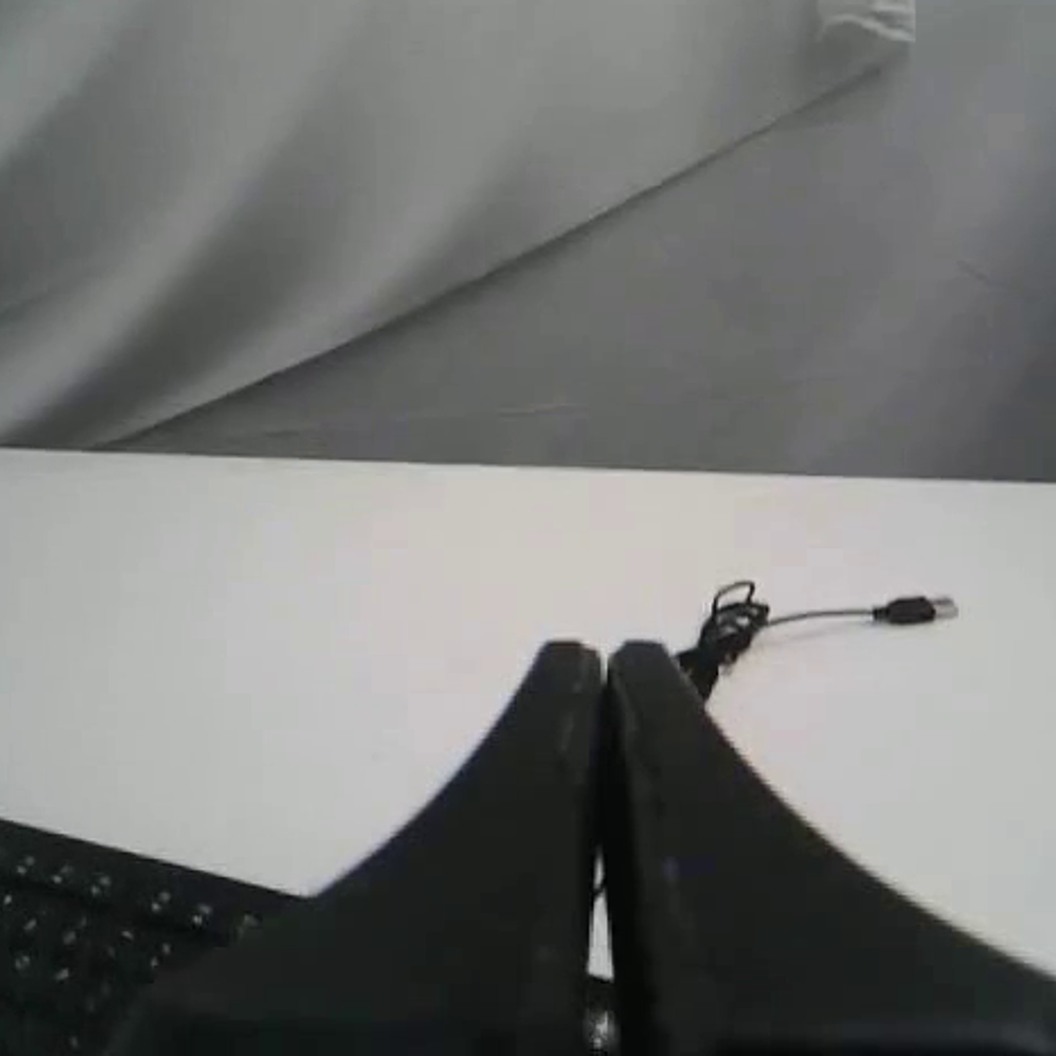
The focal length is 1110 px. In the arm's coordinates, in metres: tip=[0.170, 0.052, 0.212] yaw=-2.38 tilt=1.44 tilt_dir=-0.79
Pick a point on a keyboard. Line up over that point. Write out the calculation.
Keyboard: at (23, 930)
Going straight down, the gripper lands: below the picture
Error right in the picture ≈ -0.224 m
Error up in the picture ≈ 0.186 m
Picture right, in the arm's axes = (cos(yaw), sin(yaw)) = (cos(-2.38), sin(-2.38)) = (-0.724, -0.690)
Picture up, in the arm's axes = (-sin(yaw), cos(yaw)) = (0.690, -0.724)
Move = error right * picture right + error up * picture up = -0.224 * (-0.724, -0.690) + 0.186 * (0.690, -0.724) = (0.291, 0.020) m
Target = tip + move = (0.170, 0.052) + (0.291, 0.020) = (0.461, 0.072) m
Distance to move = sqrt(0.291^2 + 0.020^2) = 0.292 m
Already lined up (within 0.02 m)? 0.292 >= 0.02, so no
